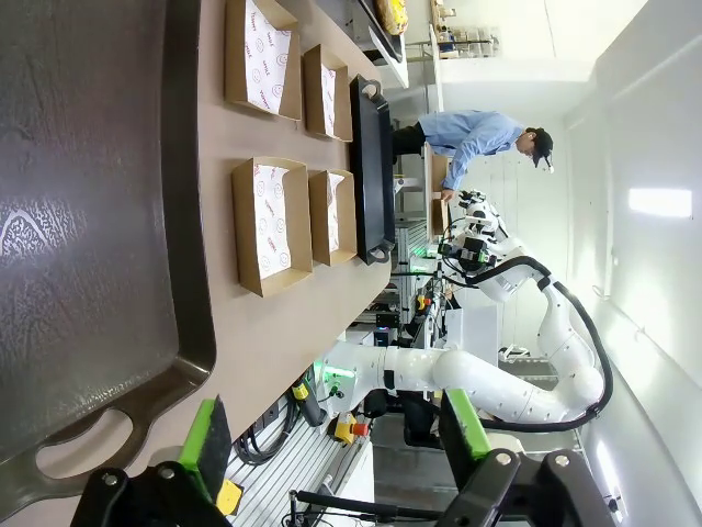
### Of the spot at (398, 299) and the spot at (109, 193), which sits deeper in the scene?
the spot at (398, 299)

### Of the spot at (640, 482) and the spot at (30, 167), which sits deeper in the scene?
the spot at (640, 482)

### Of the spot at (624, 251) and the spot at (179, 40), which sits deeper in the scene?
the spot at (624, 251)

### What distance separates the spot at (598, 240) from the camera? (Unit: centimetres)
About 365 cm from the camera.

